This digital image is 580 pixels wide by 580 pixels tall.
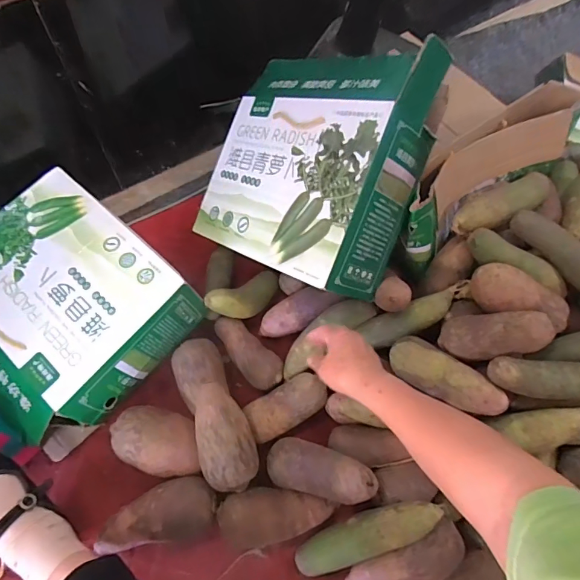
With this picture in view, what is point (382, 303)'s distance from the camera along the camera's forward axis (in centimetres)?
68.6

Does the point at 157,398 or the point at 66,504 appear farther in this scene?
the point at 157,398

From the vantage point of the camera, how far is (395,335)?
0.716m

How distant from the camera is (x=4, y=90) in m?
0.904

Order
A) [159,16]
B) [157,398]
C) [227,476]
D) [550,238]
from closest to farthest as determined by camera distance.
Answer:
[227,476]
[550,238]
[157,398]
[159,16]

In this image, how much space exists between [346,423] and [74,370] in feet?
1.392

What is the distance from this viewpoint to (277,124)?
2.404ft

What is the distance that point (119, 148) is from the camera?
88.0 cm

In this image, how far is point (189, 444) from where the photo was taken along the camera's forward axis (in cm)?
63.9

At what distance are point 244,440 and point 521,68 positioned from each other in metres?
1.317

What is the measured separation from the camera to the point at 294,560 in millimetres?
636

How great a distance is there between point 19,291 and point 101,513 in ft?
1.213

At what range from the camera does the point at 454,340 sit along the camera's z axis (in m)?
0.630

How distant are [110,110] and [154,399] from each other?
1.838ft

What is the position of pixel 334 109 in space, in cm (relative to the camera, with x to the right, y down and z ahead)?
(6.6, -27.1, 64.8)

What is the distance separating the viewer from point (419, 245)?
2.395 feet

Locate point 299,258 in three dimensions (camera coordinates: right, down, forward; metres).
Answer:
(0.014, -0.048, 0.641)

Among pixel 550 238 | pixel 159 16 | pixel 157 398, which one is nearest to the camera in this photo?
pixel 550 238

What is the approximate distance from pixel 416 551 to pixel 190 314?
49.0 cm

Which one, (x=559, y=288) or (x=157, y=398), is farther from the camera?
(x=157, y=398)

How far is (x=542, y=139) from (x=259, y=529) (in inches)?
33.13

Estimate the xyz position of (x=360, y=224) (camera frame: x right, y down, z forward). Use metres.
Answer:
(0.099, -0.092, 0.606)

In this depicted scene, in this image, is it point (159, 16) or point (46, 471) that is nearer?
point (46, 471)
